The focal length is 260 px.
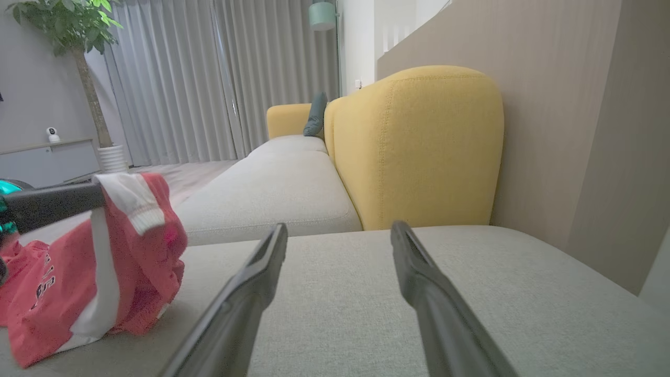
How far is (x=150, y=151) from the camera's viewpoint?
11.682 feet

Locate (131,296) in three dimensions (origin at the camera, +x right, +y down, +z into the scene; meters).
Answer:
(-0.200, 0.086, 0.248)

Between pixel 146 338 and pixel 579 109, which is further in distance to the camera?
pixel 579 109

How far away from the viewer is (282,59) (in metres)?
3.364

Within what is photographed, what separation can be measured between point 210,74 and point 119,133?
1.429 metres

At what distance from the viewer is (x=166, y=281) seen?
25.8 cm

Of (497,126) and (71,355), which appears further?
(497,126)

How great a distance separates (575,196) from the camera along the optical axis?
1.460 ft

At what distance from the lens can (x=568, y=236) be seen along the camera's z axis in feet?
1.529

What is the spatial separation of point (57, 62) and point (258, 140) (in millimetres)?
2177

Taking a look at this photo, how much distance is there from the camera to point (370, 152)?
607mm

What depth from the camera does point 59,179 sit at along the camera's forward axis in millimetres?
2119

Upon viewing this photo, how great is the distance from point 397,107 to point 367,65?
1626 millimetres

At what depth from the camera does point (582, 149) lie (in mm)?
424

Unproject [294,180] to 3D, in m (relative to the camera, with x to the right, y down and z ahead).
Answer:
(-0.145, -0.103, 0.911)

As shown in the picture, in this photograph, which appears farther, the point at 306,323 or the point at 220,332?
the point at 306,323

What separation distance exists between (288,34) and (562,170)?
369.7 cm

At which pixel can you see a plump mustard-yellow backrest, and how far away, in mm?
(413, 146), 552 mm
